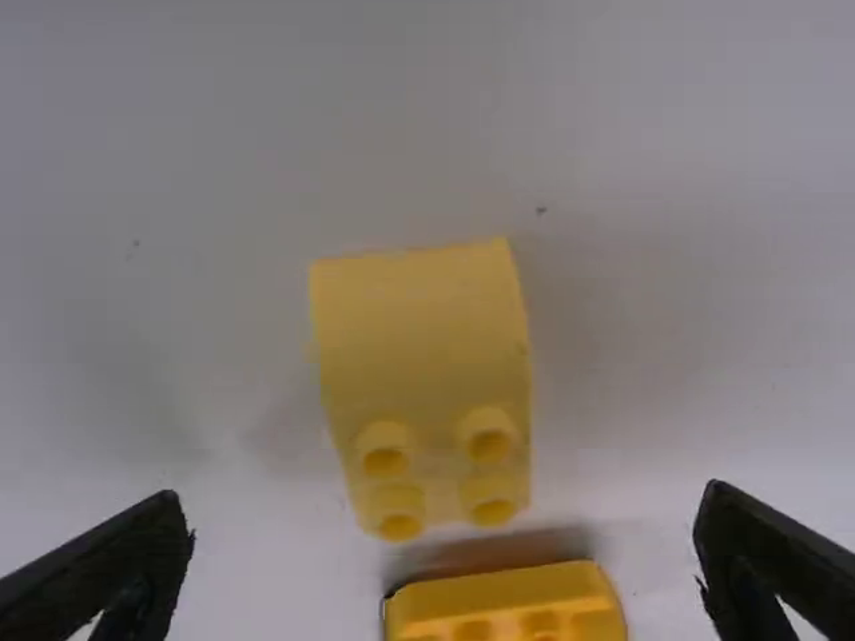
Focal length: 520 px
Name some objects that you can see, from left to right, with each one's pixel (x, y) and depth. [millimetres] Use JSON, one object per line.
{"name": "yellow toy block", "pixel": [422, 358], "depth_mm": 78}
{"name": "yellow toy block", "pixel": [560, 601], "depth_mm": 116}

